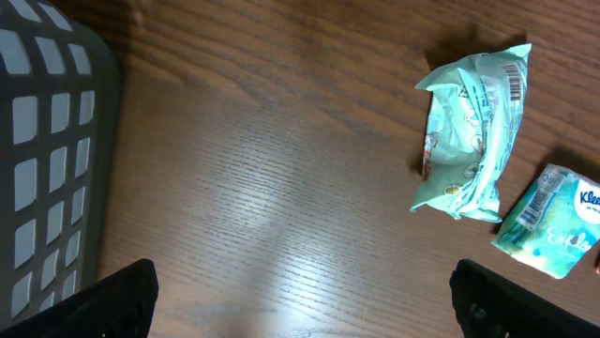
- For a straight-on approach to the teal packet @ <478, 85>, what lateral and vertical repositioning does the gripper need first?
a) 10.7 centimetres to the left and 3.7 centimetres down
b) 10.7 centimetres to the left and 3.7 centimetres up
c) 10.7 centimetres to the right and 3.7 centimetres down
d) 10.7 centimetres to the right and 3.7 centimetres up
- d
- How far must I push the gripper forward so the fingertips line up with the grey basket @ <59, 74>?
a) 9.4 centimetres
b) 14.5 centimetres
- a
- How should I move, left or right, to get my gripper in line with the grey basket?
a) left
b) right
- a
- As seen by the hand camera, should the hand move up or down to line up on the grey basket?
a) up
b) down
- a
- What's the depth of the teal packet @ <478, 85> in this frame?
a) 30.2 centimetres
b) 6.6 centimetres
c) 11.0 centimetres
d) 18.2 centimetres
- d
